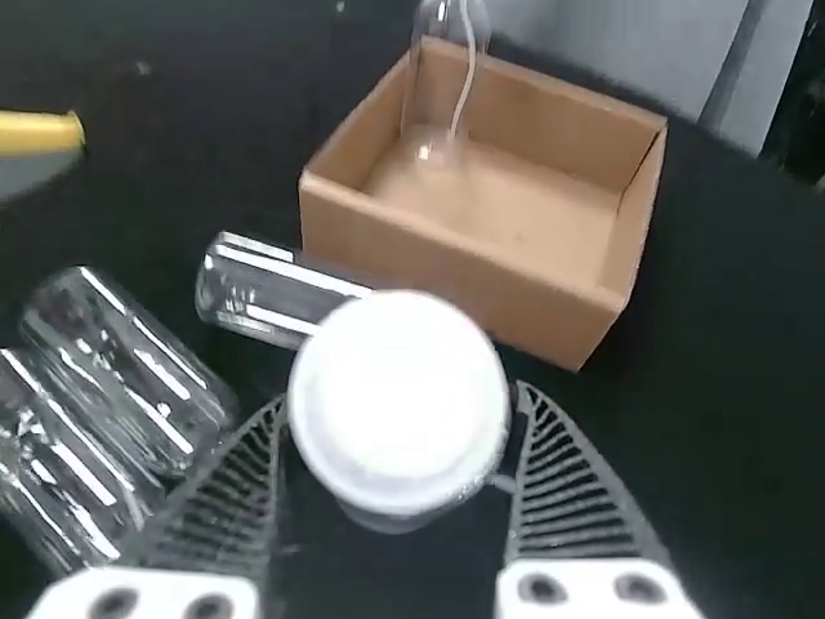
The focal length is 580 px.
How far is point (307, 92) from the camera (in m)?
0.379
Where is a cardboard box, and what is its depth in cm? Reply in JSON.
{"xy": [529, 235], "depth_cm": 33.2}
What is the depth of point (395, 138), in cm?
38.4
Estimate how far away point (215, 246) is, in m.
0.259
